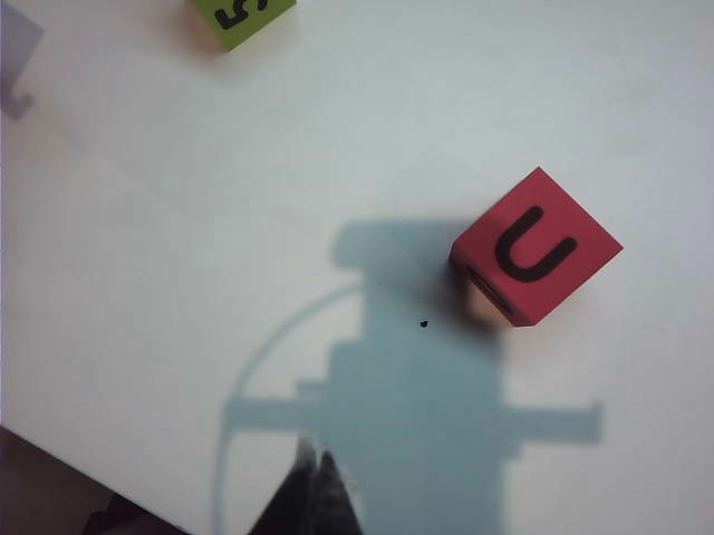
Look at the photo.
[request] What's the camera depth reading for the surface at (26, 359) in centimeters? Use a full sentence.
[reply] From the lens, the surface at (26, 359) is about 29.4cm away.
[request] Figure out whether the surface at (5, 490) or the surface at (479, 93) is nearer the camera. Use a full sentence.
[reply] Checking the surface at (479, 93) against the surface at (5, 490), the one with less depth is the surface at (479, 93).
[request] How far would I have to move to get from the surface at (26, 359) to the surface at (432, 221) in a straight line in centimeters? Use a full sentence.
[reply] The surface at (26, 359) and the surface at (432, 221) are 24.6cm apart.
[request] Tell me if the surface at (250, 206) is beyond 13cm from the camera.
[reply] Yep
